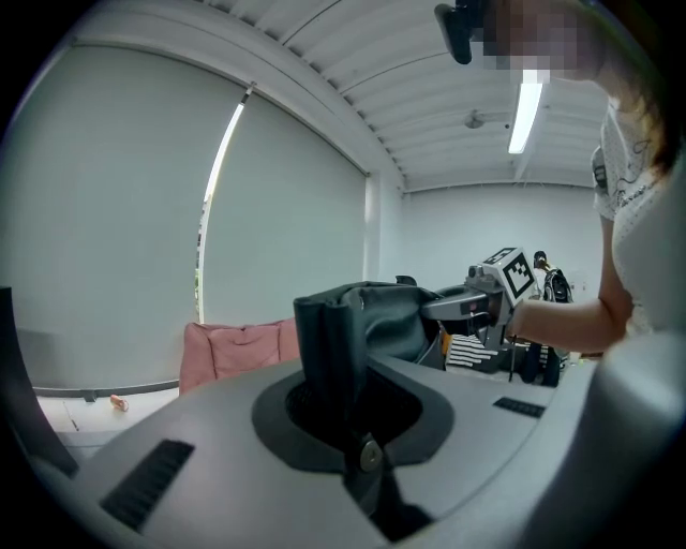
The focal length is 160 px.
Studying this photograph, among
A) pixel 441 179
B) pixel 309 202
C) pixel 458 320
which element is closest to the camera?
pixel 458 320

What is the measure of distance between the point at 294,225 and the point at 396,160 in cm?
196.8

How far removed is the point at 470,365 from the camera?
1.502 metres

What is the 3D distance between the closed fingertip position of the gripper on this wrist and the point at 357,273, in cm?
182.4

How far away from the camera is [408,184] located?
2.510 meters

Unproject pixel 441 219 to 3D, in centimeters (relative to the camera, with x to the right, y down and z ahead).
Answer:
(154.6, -87.2, 232.2)

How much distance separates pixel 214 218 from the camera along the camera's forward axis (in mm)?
779

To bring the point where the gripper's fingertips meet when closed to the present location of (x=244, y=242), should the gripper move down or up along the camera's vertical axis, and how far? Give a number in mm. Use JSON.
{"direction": "up", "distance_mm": 250}

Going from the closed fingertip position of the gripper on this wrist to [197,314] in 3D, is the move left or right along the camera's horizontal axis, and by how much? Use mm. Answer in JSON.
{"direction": "left", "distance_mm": 853}

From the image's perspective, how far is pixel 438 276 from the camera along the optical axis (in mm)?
2306

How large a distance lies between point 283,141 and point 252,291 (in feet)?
3.991

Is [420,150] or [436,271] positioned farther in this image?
[436,271]

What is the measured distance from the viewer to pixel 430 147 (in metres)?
1.712

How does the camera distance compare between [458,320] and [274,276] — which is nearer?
[458,320]

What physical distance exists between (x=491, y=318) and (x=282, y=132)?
5.526 ft

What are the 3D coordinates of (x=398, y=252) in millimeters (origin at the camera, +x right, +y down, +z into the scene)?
(825, -323, 2443)

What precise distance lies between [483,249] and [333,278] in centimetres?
224.7

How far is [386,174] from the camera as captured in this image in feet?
6.949

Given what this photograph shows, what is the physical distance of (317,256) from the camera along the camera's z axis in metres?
1.438

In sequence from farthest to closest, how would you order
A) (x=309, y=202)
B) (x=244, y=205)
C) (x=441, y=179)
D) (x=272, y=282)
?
(x=441, y=179), (x=309, y=202), (x=272, y=282), (x=244, y=205)

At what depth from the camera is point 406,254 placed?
2587mm

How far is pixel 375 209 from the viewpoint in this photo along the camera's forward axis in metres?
1.993

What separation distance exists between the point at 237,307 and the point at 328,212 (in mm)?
1140

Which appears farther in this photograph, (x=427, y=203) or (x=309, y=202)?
(x=427, y=203)

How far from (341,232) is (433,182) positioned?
6.390ft

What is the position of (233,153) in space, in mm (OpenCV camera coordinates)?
(-736, -786, 792)

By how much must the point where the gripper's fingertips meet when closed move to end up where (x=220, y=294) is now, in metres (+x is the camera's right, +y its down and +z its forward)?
(-0.760, 0.074, 0.719)
